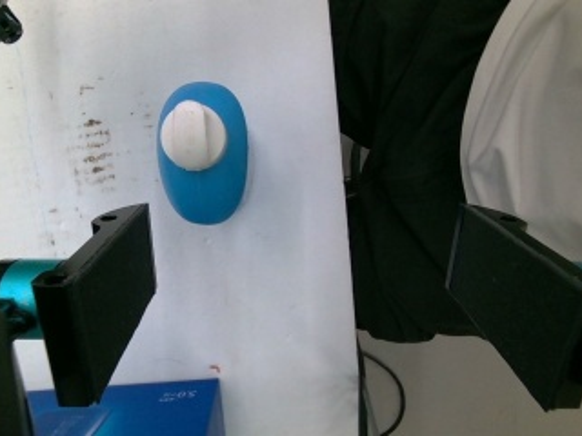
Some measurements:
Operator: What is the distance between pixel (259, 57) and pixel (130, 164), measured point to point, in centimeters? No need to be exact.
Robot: Roughly 16 cm.
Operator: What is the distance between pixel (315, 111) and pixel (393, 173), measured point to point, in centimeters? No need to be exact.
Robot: Roughly 11 cm.
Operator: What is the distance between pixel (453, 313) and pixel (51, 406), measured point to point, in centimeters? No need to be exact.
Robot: Roughly 42 cm.
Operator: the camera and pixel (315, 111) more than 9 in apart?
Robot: Yes
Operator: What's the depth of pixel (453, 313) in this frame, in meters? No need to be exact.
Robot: 0.44 m or so.
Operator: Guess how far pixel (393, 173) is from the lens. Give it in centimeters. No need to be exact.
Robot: 42 cm.
